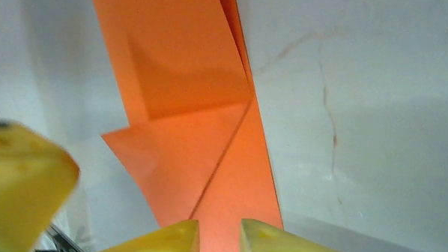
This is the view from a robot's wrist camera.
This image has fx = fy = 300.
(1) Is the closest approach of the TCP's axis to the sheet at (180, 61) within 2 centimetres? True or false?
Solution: False
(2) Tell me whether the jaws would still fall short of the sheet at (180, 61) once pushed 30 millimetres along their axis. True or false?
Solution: True
